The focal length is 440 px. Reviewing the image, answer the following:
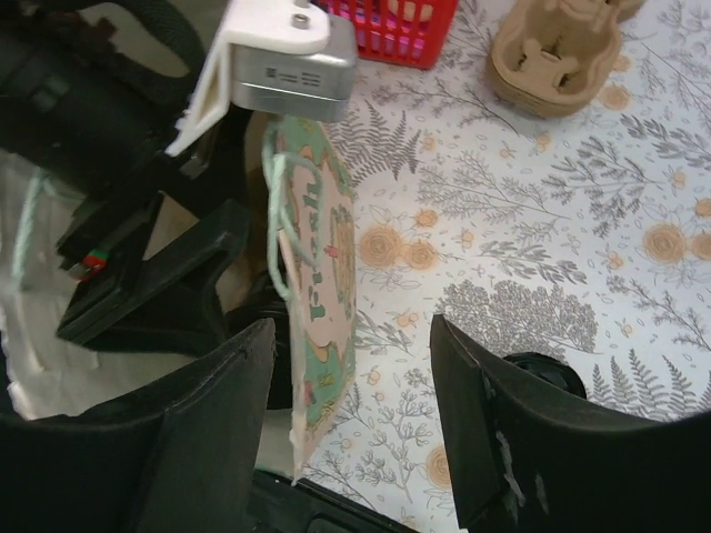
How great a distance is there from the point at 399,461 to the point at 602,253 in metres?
0.283

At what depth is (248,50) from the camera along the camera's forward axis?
0.136 meters

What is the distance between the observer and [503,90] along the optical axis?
409 mm

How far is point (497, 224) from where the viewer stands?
1.439 ft

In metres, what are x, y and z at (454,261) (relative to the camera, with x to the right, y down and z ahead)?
(0.099, -0.010, 0.436)

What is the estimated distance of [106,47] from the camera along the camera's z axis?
0.163 m

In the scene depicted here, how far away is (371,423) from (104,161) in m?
0.332

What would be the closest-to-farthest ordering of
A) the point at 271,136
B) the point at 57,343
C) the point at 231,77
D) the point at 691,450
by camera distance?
the point at 691,450 < the point at 231,77 < the point at 271,136 < the point at 57,343

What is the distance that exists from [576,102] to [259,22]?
13.74 inches

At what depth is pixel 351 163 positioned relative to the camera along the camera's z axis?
18.05 inches

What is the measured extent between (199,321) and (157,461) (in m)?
0.145

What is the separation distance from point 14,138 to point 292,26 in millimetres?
110

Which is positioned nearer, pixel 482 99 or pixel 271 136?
pixel 271 136

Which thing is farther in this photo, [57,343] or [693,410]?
[693,410]

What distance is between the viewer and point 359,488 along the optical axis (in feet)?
1.344

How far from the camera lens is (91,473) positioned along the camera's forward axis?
0.052 meters

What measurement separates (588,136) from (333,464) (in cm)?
41.7

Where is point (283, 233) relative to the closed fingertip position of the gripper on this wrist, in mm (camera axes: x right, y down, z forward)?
(-27, -34, 24)

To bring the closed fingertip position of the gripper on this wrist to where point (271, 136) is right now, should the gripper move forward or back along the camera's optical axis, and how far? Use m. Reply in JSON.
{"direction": "forward", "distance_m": 0.022}

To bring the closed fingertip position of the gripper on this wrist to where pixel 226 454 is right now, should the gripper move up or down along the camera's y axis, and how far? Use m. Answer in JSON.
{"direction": "down", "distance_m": 0.021}

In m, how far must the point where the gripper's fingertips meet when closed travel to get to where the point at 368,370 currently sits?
0.287

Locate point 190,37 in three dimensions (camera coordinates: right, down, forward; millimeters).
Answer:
(-61, -87, 160)

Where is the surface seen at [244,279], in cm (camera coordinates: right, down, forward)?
(-10.6, 0.8, 41.7)

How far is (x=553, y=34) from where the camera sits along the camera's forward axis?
42.4cm

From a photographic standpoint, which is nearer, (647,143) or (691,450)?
(691,450)

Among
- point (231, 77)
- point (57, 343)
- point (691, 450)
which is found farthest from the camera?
point (57, 343)

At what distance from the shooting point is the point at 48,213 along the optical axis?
19.6 cm
